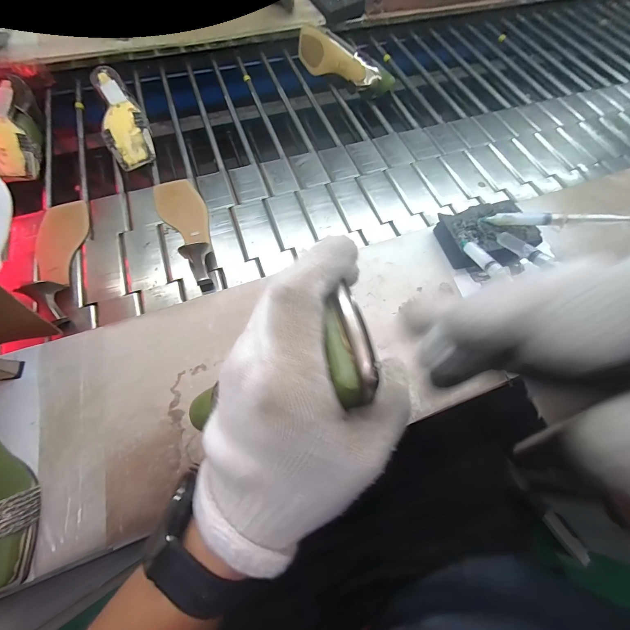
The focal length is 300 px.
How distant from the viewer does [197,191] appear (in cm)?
55.6

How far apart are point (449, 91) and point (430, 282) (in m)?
0.63

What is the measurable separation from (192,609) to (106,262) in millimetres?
503

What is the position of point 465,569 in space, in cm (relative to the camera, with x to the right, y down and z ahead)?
(17.2, 29.0, 33.7)

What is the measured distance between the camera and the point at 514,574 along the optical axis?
31.0 cm

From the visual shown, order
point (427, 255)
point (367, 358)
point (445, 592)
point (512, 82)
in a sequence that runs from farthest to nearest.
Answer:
point (512, 82) > point (427, 255) > point (445, 592) > point (367, 358)

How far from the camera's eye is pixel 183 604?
0.468 ft

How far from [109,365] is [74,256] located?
24.9cm

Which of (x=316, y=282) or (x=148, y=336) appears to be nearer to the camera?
(x=316, y=282)

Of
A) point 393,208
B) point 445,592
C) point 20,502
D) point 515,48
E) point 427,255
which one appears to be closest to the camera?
point 20,502

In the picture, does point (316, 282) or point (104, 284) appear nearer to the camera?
point (316, 282)

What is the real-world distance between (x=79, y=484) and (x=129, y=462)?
53mm

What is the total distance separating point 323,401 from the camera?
132mm

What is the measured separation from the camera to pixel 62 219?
0.51 m

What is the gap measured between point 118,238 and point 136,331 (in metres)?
0.23

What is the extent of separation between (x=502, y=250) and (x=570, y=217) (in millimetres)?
94

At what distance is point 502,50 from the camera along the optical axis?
0.85 meters

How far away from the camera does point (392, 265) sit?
1.442ft

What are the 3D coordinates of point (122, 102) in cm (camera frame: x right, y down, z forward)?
(-36.5, -40.3, 56.1)

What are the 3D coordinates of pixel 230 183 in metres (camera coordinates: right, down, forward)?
(-0.165, -0.255, 0.574)

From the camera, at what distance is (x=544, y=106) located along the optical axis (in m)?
0.73

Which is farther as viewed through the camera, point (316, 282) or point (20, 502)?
point (20, 502)

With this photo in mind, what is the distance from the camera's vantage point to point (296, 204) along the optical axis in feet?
1.83
